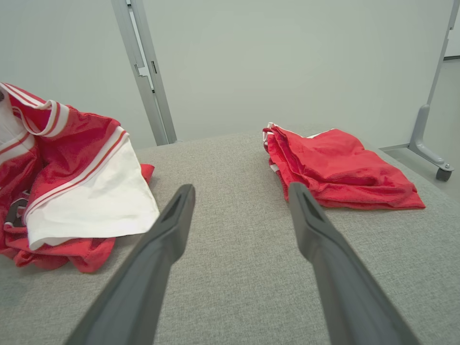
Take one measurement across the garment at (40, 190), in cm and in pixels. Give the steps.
Real size ≈ 17.5 cm
Edges: (0, 253), (89, 113)
Size in the image = √((89 − 0)² + (253 − 113)²) = 166 px
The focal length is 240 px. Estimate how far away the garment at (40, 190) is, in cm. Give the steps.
Depth = focal length × real size ÷ size in the image = 240 × 17.5 ÷ 166 = 25.3 cm
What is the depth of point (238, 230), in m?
0.26
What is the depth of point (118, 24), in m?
0.64
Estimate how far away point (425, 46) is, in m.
0.78
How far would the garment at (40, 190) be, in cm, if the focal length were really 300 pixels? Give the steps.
Depth = focal length × real size ÷ size in the image = 300 × 17.5 ÷ 166 = 31.6 cm
